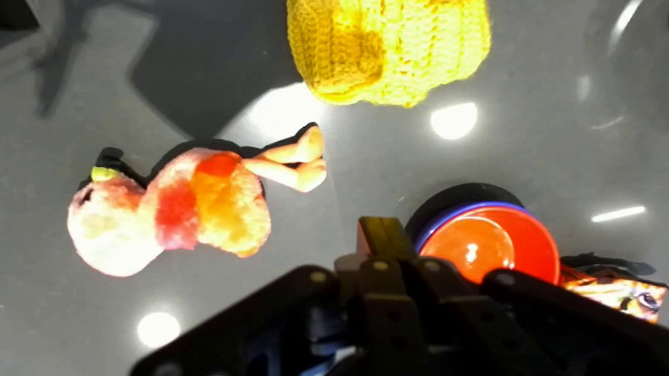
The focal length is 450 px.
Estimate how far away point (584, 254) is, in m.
0.48
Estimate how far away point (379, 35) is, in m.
0.35
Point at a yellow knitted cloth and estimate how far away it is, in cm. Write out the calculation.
Location: (389, 39)
Edge pixels: (290, 44), (489, 44)
Apparent size = 489 - 290 = 199 px
True size ≈ 16.6 cm
Depth = focal length · true size / apparent size = 450 · 16.6 / 199 = 37.5 cm
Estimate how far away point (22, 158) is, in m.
0.41
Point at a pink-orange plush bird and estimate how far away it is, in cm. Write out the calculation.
Location: (199, 206)
Edge pixels: (69, 231), (321, 183)
Apparent size = √((321 - 69)² + (231 - 183)²) = 257 px
True size ≈ 21.7 cm
Depth = focal length · true size / apparent size = 450 · 21.7 / 257 = 38.0 cm
